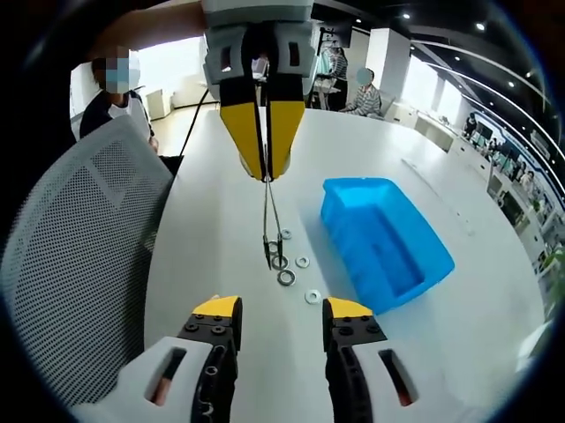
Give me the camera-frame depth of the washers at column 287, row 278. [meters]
The washers at column 287, row 278 sits about 0.186 m away.
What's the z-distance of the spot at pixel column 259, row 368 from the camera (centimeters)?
Roughly 11.7 cm.
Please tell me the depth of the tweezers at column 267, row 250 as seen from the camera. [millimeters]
About 204 mm.
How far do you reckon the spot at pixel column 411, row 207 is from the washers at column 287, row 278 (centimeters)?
Straight line: 18.9 cm.
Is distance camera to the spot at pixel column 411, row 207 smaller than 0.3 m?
Yes.
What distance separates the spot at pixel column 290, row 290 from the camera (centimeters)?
Close to 17.6 cm.
